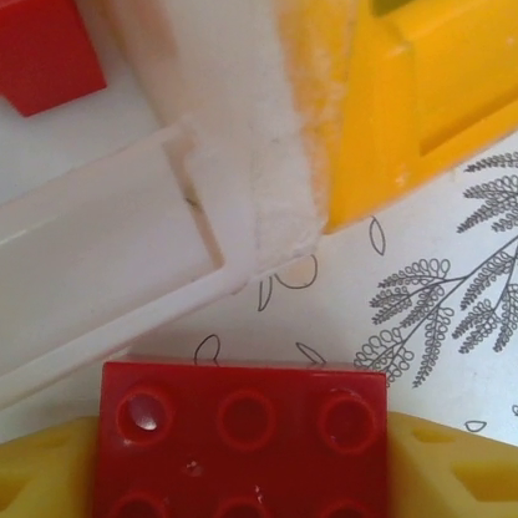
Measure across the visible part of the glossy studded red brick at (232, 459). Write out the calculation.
True size ≈ 4.7 cm
Endpoints: (98, 456), (384, 463)
Size in pixels = √((384 - 98)² + (463 - 456)²) = 286 px
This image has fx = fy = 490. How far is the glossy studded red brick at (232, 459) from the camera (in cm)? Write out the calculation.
Depth = focal length × true size / size in pixels = 490 × 4.7 / 286 = 8.1 cm
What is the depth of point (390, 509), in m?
0.078
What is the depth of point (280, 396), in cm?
8.0
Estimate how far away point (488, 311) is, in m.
0.102
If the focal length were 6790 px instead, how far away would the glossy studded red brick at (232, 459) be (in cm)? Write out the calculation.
Depth = focal length × true size / size in pixels = 6790 × 4.7 / 286 = 111.6 cm
